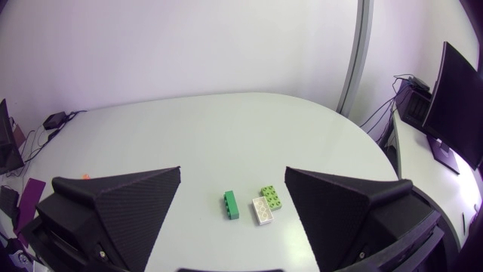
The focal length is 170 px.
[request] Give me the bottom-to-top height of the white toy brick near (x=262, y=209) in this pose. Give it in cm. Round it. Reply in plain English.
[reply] Its top is 2 cm up.
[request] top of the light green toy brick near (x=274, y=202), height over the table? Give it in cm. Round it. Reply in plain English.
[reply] Its top is 2 cm up.
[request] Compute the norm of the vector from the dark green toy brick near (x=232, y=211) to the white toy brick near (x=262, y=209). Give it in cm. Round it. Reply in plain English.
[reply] Around 7 cm.
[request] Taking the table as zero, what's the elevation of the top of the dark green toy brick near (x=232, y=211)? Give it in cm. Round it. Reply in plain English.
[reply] Its top is 3 cm up.
